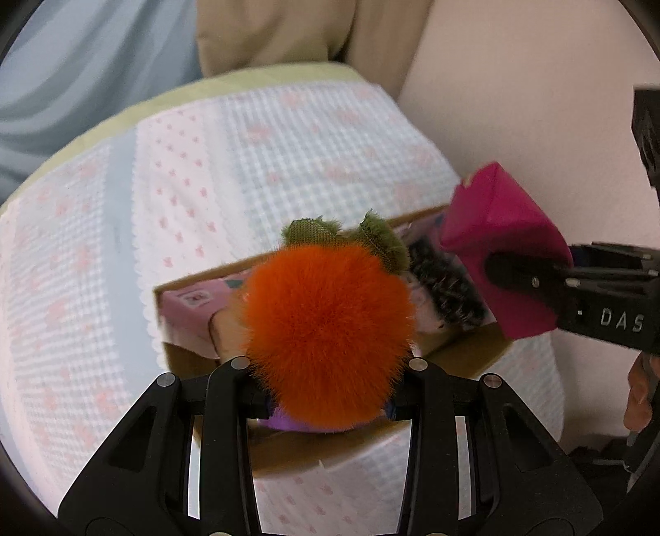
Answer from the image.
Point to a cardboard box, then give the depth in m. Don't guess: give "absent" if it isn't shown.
<462, 355>, 0.238m
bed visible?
yes
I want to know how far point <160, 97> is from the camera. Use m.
0.405m
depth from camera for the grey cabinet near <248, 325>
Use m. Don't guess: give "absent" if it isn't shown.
absent
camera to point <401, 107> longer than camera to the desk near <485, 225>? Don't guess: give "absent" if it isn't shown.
absent
